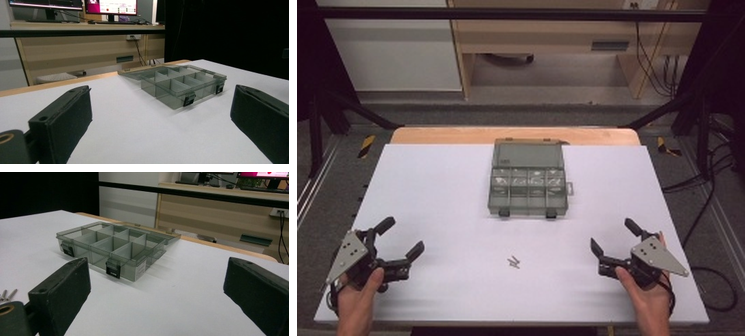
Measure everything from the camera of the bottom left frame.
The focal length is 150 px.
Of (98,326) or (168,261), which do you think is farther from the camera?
(168,261)

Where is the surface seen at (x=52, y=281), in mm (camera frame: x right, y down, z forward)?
(-39, 12, 62)

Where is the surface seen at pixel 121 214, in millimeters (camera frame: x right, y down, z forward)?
(-237, -410, 1556)

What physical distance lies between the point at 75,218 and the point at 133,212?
1.004 m

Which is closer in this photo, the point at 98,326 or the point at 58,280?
the point at 58,280

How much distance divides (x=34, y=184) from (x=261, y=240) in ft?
5.347

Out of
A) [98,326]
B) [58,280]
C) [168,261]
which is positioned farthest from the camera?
[168,261]

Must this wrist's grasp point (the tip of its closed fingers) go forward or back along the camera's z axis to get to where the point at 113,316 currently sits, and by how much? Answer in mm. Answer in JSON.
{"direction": "forward", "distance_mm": 68}

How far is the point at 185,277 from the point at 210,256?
0.119 m

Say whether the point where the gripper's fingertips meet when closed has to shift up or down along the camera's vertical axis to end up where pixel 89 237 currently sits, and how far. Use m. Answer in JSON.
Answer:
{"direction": "up", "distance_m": 0.042}

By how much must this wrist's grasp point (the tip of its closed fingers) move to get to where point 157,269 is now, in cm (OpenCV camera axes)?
(1.7, 2.3, 17.2)

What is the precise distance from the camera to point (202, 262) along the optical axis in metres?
0.322

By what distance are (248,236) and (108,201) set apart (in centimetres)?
132.6

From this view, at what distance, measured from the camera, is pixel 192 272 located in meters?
0.282

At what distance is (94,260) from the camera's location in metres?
0.270

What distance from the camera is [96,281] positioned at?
0.781 feet

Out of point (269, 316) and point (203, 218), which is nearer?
point (269, 316)

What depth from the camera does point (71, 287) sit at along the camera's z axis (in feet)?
0.226

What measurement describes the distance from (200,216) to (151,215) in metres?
0.458

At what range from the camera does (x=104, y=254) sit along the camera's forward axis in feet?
0.810

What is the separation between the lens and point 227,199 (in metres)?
0.952

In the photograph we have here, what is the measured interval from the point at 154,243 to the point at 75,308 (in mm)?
286

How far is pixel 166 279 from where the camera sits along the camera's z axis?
0.257 metres

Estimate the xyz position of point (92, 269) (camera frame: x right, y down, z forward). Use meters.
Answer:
(-0.094, 0.028, 0.268)

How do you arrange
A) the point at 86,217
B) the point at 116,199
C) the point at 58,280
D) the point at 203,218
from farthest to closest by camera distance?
the point at 116,199, the point at 203,218, the point at 86,217, the point at 58,280

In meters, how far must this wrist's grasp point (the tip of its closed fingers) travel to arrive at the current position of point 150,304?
0.109

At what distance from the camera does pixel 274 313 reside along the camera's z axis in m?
0.061
